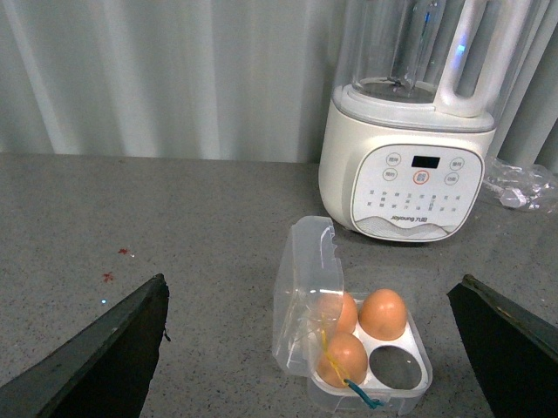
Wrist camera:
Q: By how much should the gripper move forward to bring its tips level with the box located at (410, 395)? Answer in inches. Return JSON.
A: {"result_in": 3.3}
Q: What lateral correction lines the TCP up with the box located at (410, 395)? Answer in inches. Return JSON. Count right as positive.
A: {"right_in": 3.7}
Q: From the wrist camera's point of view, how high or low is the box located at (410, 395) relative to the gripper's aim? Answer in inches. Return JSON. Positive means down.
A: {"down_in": 7.3}
